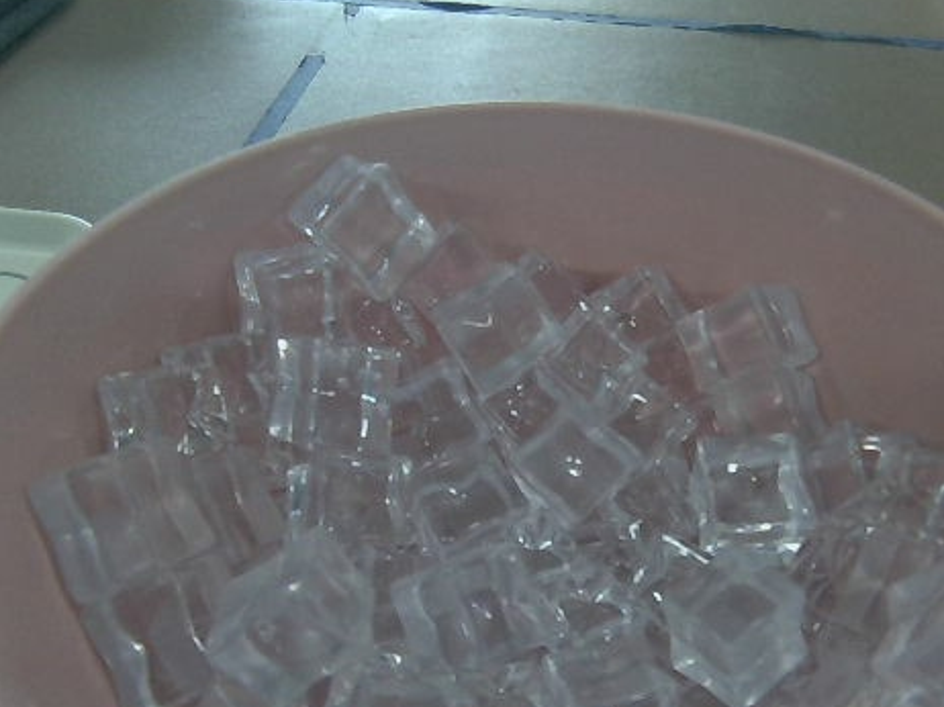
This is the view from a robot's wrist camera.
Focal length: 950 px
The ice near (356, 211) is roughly 0.030m across.
